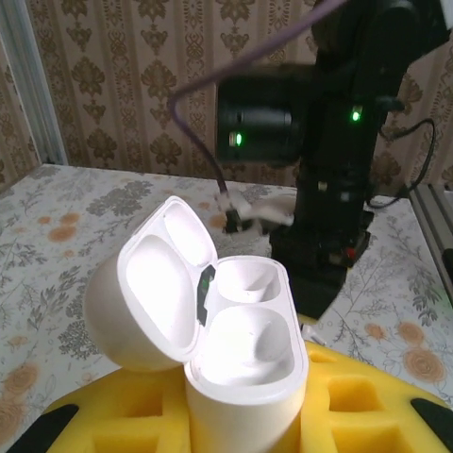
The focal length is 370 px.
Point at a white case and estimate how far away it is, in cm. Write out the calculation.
Location: (167, 306)
Edges: (129, 238), (294, 420)
Size in the image = √((294 - 129)² + (420 - 238)²) = 246 px
Actual size ≈ 4.0 cm
Depth = focal length × actual size / size in the image = 370 × 4.0 / 246 = 6.0 cm
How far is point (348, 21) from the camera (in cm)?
22.1
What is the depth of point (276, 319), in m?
0.07
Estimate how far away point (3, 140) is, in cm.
67.9
